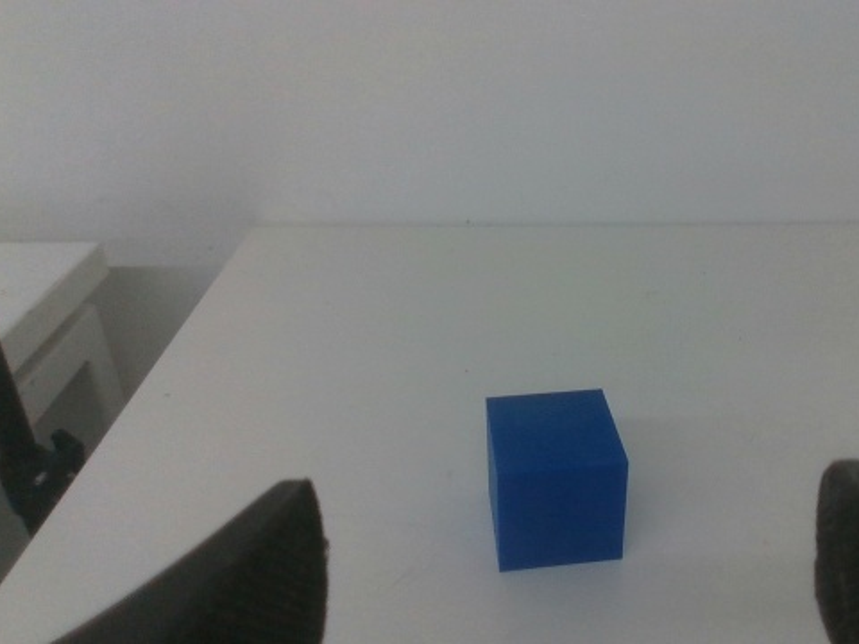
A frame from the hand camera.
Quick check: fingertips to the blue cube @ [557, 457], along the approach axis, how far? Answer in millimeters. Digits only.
172

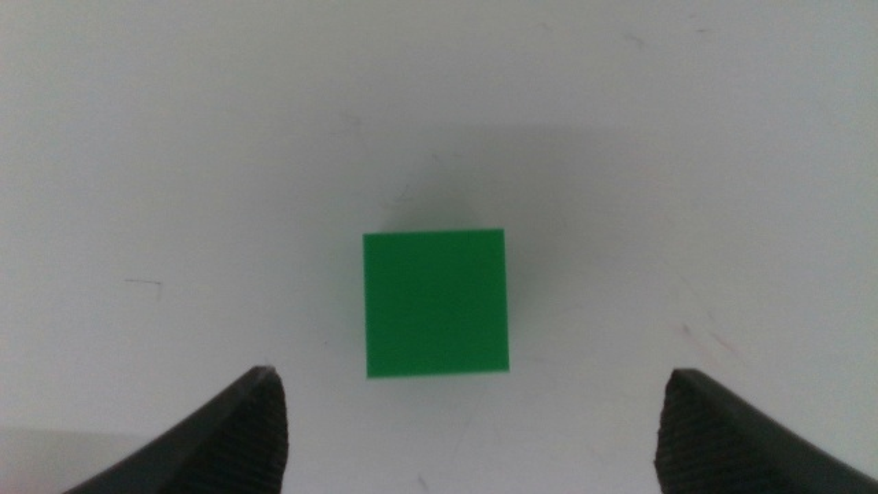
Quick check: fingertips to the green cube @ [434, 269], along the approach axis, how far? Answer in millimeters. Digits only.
105

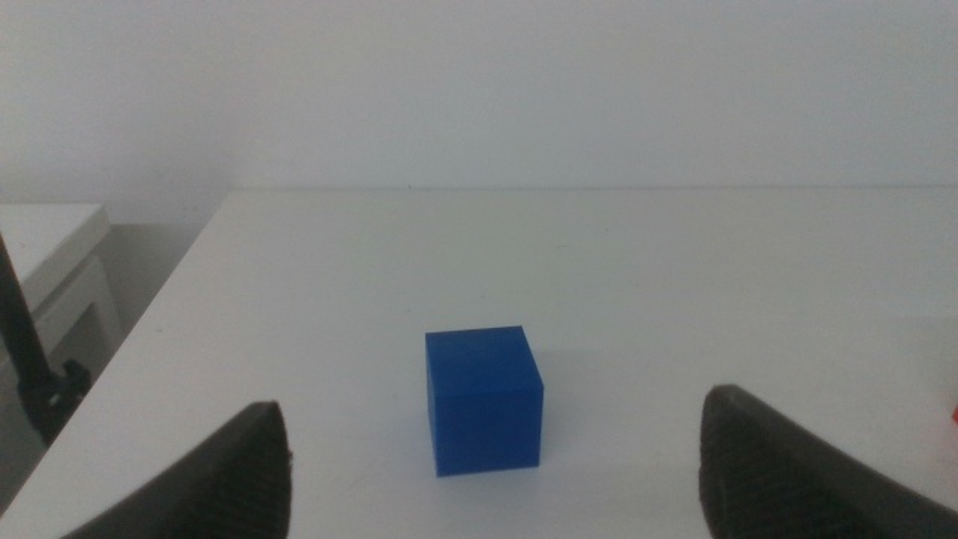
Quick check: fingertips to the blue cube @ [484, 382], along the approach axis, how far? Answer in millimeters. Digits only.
173

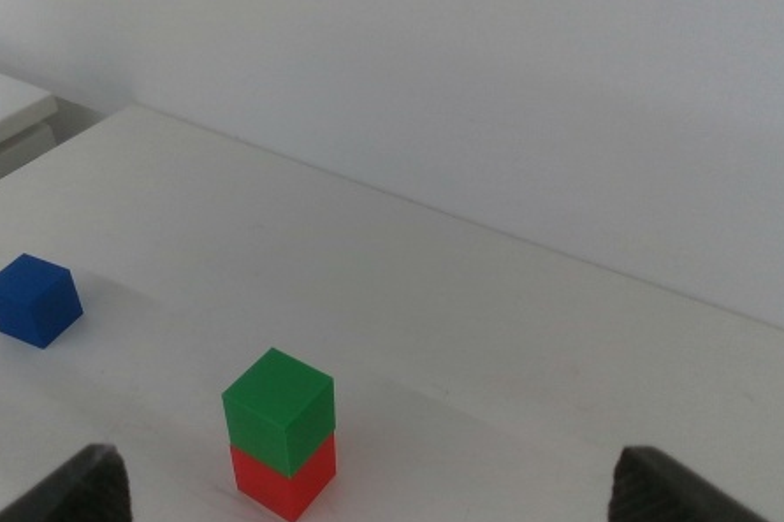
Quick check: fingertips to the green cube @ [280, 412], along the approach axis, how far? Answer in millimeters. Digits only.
318

